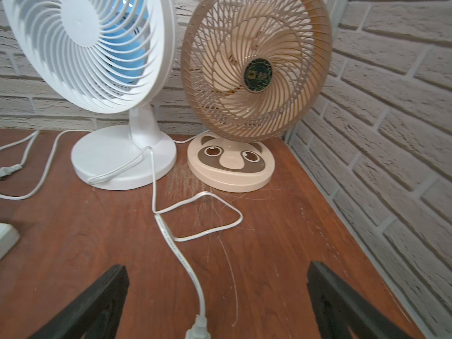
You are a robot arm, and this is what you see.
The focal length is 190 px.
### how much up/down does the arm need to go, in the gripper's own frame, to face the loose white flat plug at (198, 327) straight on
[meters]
0.161 down

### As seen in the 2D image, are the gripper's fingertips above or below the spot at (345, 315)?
above

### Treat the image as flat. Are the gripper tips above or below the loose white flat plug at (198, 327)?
above

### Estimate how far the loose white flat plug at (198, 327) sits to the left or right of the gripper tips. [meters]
0.028 left

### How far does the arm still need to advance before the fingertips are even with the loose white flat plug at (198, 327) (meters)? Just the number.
0.056

